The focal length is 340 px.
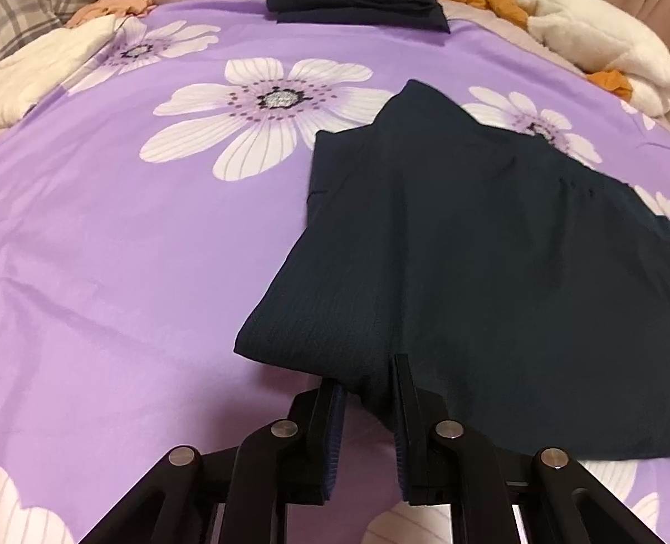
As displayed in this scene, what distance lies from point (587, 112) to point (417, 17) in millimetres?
372

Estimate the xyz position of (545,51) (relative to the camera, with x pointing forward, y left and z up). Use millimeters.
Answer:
(483, -402, 446)

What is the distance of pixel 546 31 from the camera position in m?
0.511

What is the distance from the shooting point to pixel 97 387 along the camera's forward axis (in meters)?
0.136

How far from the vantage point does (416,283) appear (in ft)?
0.577

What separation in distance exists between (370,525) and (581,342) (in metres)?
0.161

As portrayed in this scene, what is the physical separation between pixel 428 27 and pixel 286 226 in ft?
1.548

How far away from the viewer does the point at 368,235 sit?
7.02 inches

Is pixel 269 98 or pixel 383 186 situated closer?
pixel 383 186

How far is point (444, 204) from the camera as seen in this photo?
8.41 inches

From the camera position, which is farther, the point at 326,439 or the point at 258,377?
the point at 258,377

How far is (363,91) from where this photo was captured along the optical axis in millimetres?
333

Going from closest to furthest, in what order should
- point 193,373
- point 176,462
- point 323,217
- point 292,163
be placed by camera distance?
point 176,462 < point 193,373 < point 323,217 < point 292,163

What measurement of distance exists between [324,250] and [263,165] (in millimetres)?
117

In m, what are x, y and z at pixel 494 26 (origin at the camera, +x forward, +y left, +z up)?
(0.465, -0.279, 0.461)

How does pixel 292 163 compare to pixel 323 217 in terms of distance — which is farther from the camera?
pixel 292 163

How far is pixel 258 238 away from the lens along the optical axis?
0.204 meters

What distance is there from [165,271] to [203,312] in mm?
37

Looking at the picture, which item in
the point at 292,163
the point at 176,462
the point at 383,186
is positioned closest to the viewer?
the point at 176,462

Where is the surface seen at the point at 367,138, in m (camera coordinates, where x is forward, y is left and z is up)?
(0.237, -0.022, 0.098)

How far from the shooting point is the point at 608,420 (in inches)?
5.44

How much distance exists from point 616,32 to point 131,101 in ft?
2.915

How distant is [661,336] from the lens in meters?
0.175
